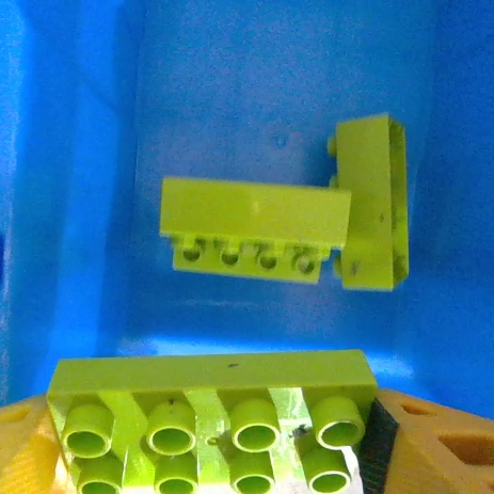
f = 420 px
Grasp planning: width of the lime green studded plastic brick @ (x=250, y=229), in millimetres? A rough figure will do. Tell me briefly. Answer: Best guess: 64 mm.
For this photo, is the lime green studded plastic brick @ (x=250, y=229) or the lime green lego @ (x=174, y=426) closer to the camera? Tell me briefly. Answer: Closer: the lime green lego
